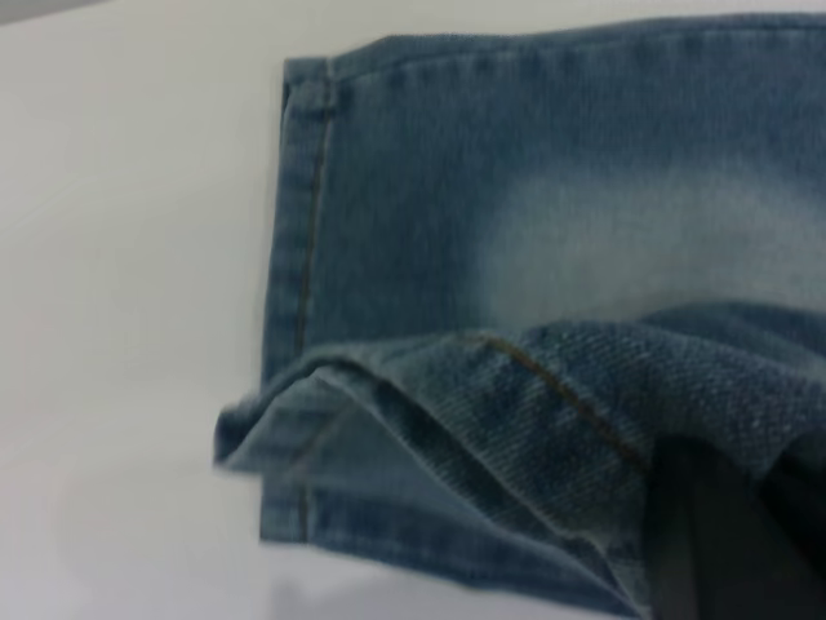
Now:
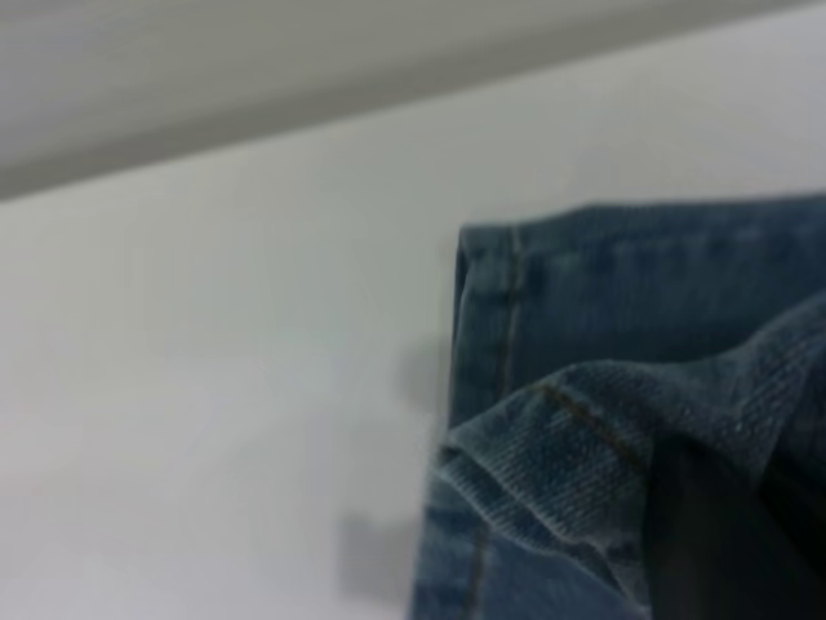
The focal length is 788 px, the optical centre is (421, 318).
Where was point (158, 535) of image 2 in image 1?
[19, 334]
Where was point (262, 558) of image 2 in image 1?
[114, 347]
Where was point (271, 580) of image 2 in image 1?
[122, 364]
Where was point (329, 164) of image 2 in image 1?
[174, 35]
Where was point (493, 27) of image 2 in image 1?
out of view
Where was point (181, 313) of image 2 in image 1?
[41, 153]
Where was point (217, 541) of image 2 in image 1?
[73, 336]
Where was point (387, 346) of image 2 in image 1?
[224, 175]
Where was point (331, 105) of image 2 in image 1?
out of view
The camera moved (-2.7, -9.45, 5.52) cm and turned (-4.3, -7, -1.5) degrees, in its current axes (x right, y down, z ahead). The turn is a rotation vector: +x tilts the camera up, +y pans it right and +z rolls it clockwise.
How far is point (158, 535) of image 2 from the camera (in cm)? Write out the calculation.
In image 1: (19, 334)
Lens distortion: small
Without the rotation = (19, 334) rotated by (4.3, 7, 1.5) degrees = (134, 267)
Disparity in y = 267 - 535 = -268 px
Pixels from centre = 267 - 318 = -51 px
Depth = (focal length · move down - pixels from centre · move ahead) / disparity = (788 · (-9.45) - (-51) · 5.52) / (-268) = (-7446.6 - (-281.52)) / (-268) = -7165.08 / (-268) = 26.7 cm
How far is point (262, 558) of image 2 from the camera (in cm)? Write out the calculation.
In image 1: (114, 347)
Lens distortion: small
Without the rotation = (114, 347) rotated by (4.3, 7, 1.5) degrees = (220, 281)
Disparity in y = 281 - 558 = -277 px
Pixels from centre = 281 - 318 = -37 px
Depth = (focal length · move down - pixels from centre · move ahead) / disparity = (788 · (-9.45) - (-37) · 5.52) / (-277) = (-7446.6 - (-204.24)) / (-277) = -7242.36 / (-277) = 26.1 cm
